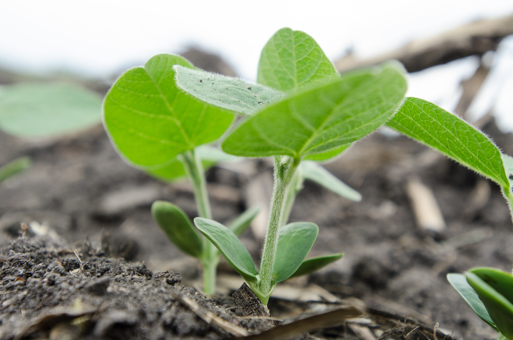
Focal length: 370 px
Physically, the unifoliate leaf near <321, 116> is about 4.1 centimetres in length.
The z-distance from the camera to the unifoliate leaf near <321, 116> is 7.8 centimetres.
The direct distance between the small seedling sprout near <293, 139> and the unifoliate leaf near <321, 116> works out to 0.9 centimetres.
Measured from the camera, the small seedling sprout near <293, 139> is 8.4 centimetres away.
